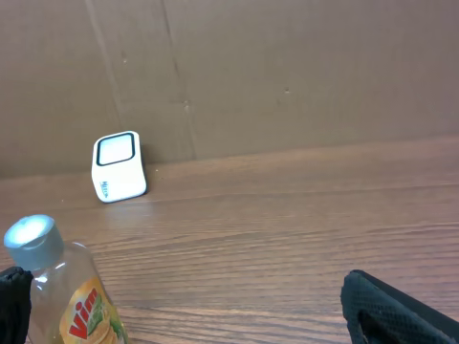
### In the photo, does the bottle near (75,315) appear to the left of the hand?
yes

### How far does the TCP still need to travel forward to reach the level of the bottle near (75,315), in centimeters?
Approx. 7.6 cm.

